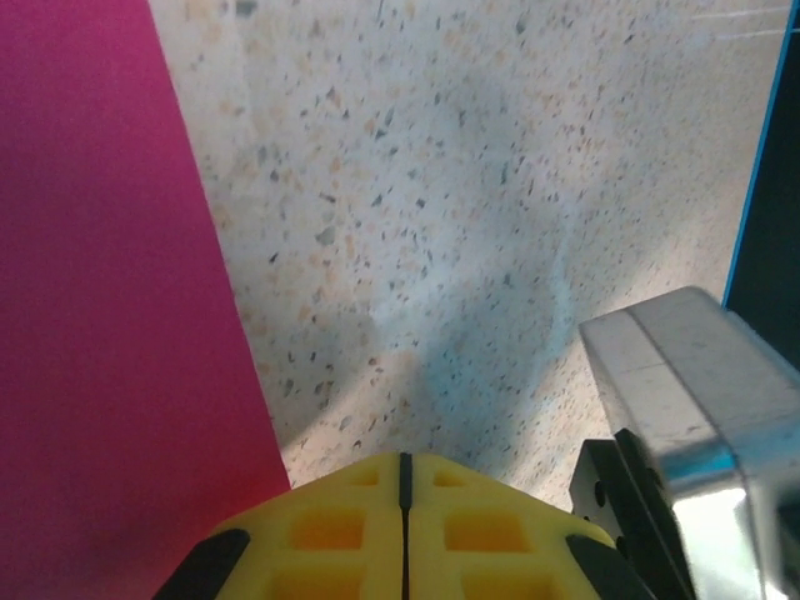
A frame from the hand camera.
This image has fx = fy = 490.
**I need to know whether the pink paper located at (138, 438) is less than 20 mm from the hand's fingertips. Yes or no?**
no

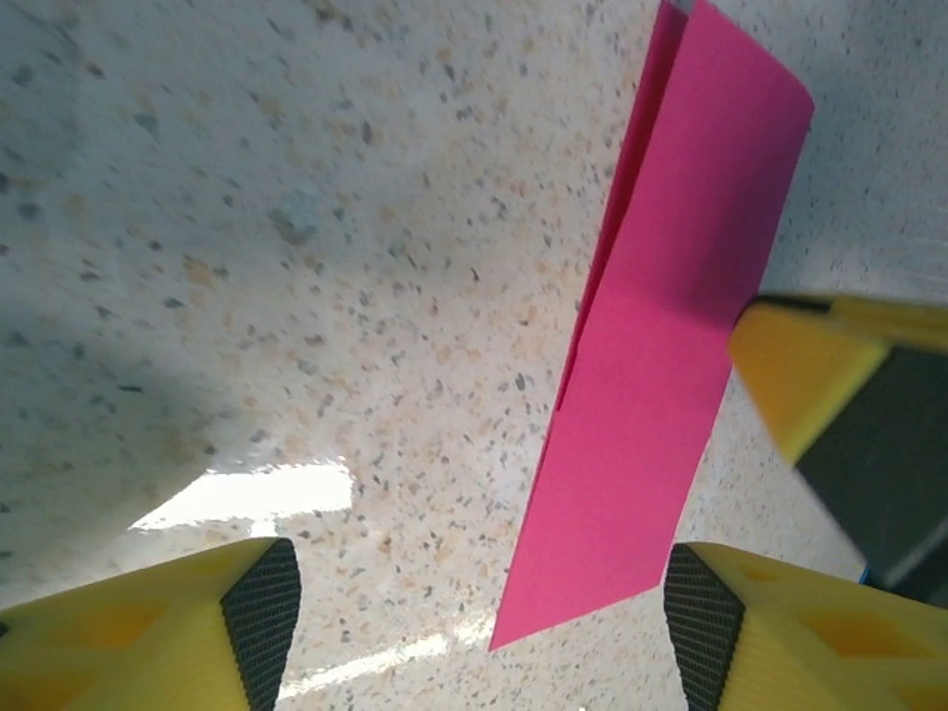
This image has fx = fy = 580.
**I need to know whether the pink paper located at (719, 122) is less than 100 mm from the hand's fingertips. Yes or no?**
no

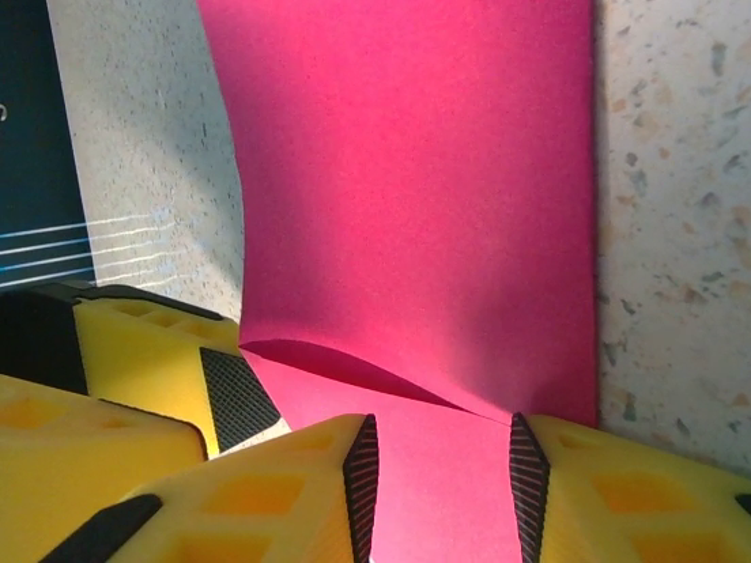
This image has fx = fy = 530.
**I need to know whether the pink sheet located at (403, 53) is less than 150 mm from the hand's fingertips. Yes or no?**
yes

